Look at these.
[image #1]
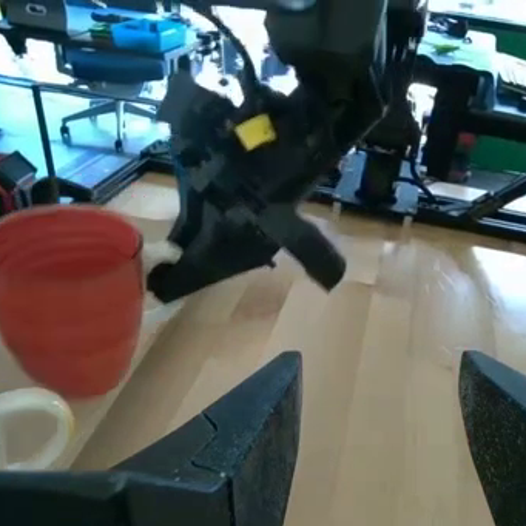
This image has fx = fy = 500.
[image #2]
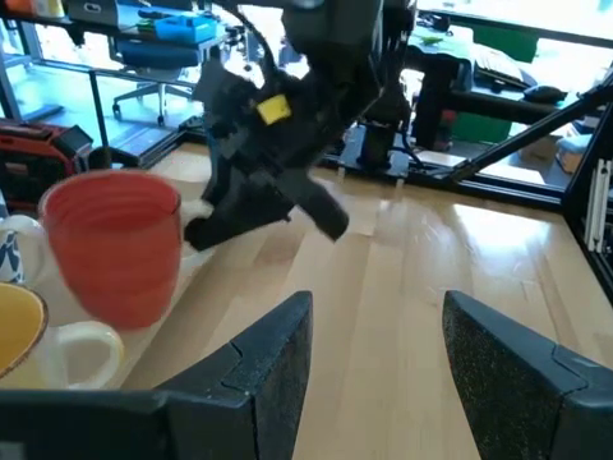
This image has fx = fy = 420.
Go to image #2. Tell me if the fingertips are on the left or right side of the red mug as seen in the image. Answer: Right
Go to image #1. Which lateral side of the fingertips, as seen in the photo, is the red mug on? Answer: Left
